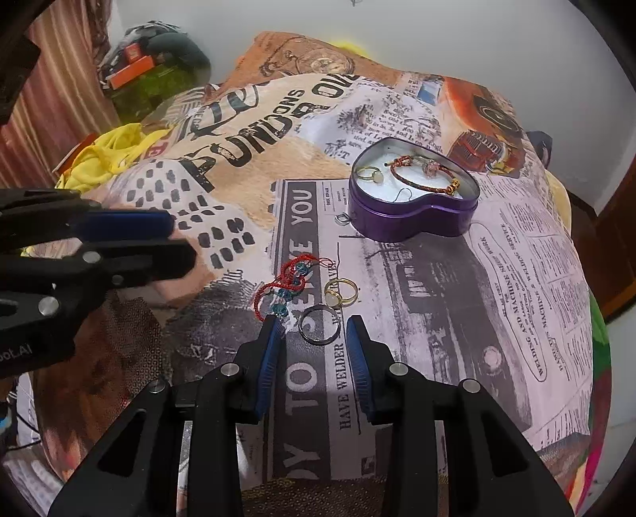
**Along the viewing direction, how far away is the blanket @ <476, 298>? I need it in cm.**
Close to 12.5 cm.

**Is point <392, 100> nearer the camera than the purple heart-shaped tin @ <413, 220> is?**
nope

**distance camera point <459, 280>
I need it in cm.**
Around 13.4 cm.

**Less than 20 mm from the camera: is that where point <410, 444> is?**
nope

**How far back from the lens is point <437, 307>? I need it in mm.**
About 124 mm from the camera.

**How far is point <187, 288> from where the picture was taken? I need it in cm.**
Maybe 12.0 cm.

